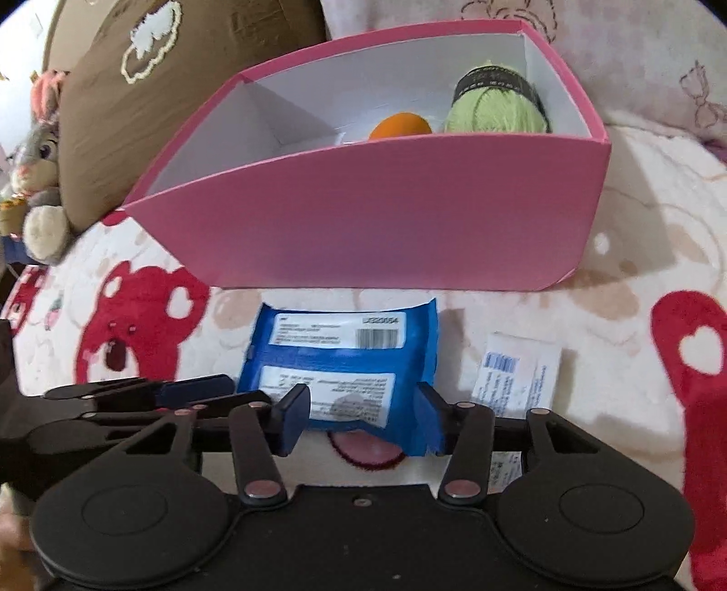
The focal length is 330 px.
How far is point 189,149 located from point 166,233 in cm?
9.1

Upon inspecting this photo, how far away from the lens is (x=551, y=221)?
0.13 meters

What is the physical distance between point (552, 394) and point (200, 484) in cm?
15.3

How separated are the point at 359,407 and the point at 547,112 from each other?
23.9cm

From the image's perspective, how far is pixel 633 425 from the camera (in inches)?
5.12

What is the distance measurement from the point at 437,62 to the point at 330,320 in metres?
0.25

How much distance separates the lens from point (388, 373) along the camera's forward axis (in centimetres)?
17.5

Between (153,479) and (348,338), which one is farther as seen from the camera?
(348,338)

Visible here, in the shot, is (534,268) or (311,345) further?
(311,345)

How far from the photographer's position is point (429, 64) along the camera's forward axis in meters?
0.24

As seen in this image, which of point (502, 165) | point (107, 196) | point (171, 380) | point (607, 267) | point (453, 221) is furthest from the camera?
point (107, 196)

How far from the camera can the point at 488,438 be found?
7.6cm

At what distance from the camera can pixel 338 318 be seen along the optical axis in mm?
208

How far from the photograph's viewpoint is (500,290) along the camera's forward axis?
195 millimetres

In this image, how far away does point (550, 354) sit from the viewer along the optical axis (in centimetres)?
15.3

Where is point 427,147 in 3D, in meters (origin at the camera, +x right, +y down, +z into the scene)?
(0.026, -0.065, 0.118)

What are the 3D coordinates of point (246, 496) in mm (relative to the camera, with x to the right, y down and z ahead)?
(-21, 33, 53)

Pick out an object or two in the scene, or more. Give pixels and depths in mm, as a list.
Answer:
- flat blue packet (346,364): 189 mm
- orange ball (399,127): 210 mm
- small white sachet (517,373): 153 mm
- pink box (385,218): 162 mm
